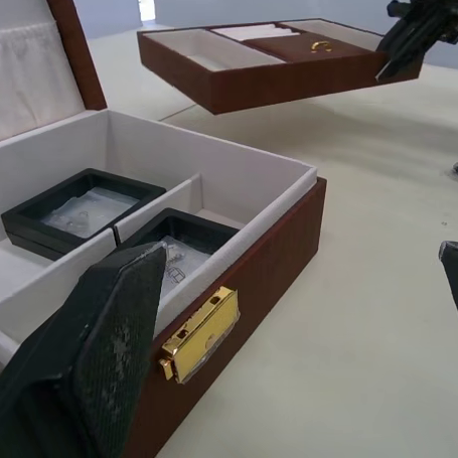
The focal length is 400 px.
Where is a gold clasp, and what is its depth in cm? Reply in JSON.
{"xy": [187, 347], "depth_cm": 12.8}
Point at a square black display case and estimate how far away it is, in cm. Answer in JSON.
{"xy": [26, 232], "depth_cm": 22.0}
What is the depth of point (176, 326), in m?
0.130
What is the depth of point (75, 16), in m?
0.252
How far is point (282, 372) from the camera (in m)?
0.174
